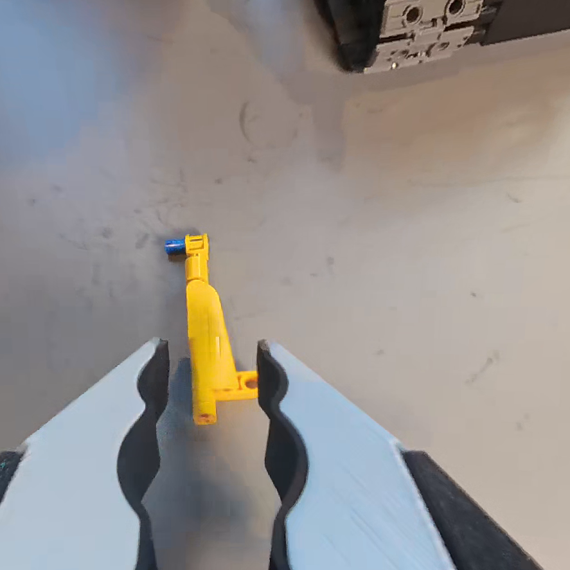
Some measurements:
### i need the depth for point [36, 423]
6.3 inches

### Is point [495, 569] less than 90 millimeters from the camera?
yes

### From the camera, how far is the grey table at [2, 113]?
8.7 inches

